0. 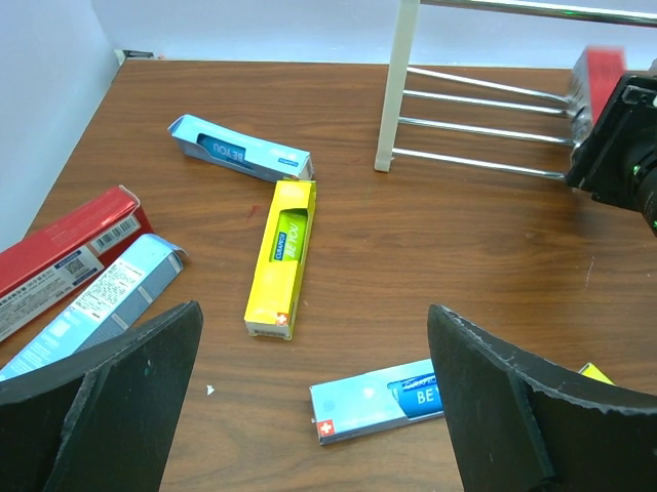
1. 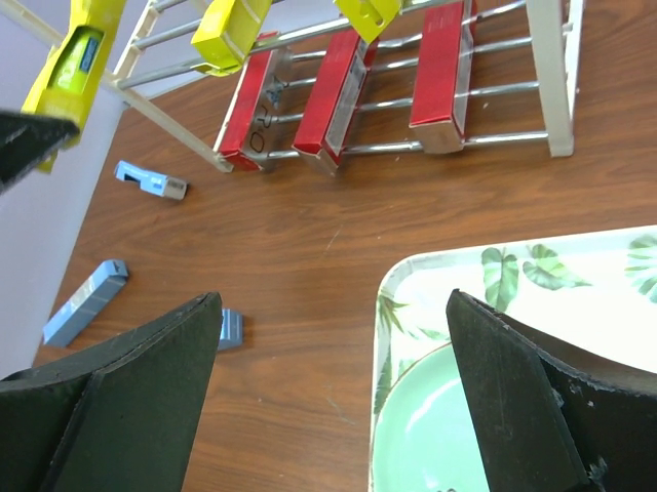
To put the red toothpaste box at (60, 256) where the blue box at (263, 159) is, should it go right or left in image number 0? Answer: right
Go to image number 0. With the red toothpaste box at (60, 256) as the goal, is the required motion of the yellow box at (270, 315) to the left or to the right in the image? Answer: left
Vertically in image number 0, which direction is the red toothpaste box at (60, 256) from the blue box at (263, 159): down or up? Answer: down
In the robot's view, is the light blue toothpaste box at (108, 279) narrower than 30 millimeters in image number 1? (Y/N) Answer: N
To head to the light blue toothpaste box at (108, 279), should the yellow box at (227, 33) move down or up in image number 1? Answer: down
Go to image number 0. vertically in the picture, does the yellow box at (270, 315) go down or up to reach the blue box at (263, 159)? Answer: up
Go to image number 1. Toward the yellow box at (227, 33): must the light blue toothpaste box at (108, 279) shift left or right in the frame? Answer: right
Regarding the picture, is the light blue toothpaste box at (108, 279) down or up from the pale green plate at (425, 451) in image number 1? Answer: up
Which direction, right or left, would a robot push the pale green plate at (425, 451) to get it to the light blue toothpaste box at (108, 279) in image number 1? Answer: left
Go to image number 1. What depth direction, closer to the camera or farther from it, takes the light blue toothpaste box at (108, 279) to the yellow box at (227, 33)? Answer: closer
